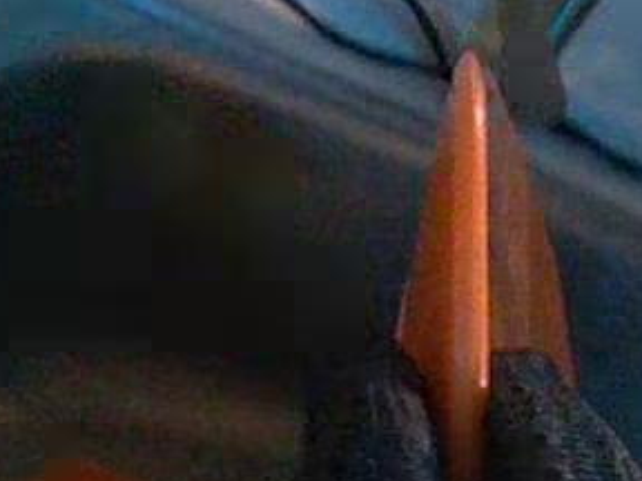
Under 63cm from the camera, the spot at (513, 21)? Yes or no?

Yes.

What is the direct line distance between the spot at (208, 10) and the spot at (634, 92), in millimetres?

273mm.

